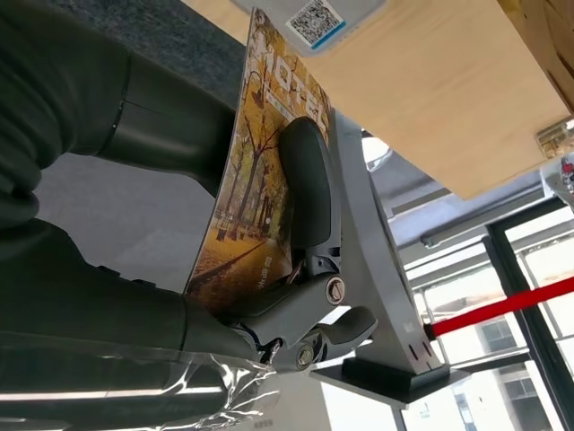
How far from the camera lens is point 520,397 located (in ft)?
8.955

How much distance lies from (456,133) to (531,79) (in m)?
0.076

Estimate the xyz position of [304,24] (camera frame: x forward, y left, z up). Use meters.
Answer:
(0.191, -0.009, 0.094)

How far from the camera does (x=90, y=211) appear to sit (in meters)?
1.696

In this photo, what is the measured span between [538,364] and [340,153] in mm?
2527

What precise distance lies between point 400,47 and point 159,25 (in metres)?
0.947

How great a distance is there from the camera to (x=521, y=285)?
9.879 feet

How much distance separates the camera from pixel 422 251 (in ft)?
10.364

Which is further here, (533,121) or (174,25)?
(174,25)

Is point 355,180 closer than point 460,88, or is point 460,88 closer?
point 460,88

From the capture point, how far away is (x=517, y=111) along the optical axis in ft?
1.174

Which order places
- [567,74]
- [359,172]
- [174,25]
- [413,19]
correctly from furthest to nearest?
[359,172] > [174,25] > [413,19] > [567,74]

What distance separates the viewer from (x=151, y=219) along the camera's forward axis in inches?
74.91

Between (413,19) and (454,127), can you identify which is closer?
(413,19)

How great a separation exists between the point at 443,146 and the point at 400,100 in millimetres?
108

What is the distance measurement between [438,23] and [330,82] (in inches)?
3.07

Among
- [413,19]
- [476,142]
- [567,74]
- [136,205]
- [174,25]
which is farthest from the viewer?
[136,205]

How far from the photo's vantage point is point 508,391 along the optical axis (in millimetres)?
2785

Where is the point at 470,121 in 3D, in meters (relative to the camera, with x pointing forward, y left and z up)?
(0.356, -0.173, 0.089)

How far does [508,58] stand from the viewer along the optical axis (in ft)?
0.946

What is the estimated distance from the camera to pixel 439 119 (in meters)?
0.343

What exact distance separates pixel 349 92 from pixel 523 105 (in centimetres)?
18.9

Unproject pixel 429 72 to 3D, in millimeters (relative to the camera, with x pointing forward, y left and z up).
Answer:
(284, -107, 107)
